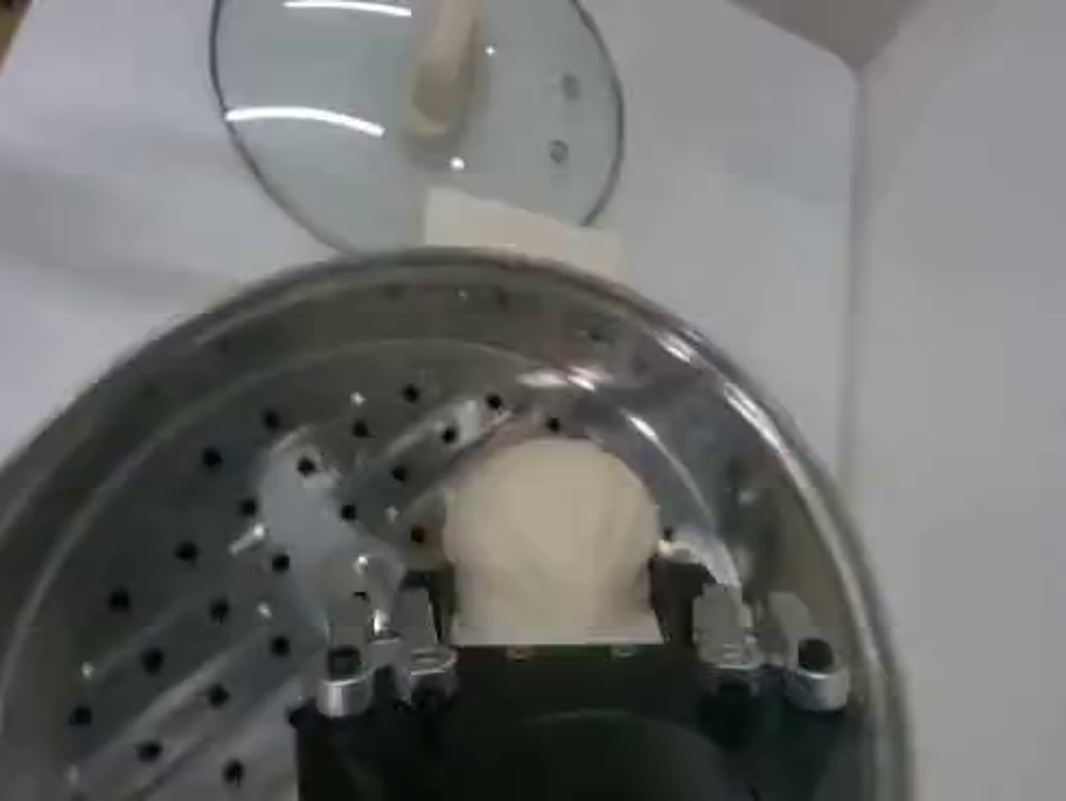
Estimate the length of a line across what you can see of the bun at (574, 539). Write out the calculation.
Actual span ≈ 6.3 cm
Edge pixels: (440, 542), (658, 538)
Apparent span = √((658 - 440)² + (542 - 538)²) = 218 px
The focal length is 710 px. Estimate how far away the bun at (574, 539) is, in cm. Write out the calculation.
Distance from the camera = focal length × actual span / apparent span = 710 × 6.3 / 218 = 20.5 cm
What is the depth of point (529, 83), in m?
0.521
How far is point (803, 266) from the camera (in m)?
0.564
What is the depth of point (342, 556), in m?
0.262
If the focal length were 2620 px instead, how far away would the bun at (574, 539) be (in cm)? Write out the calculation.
Distance from the camera = focal length × actual span / apparent span = 2620 × 6.3 / 218 = 75.7 cm
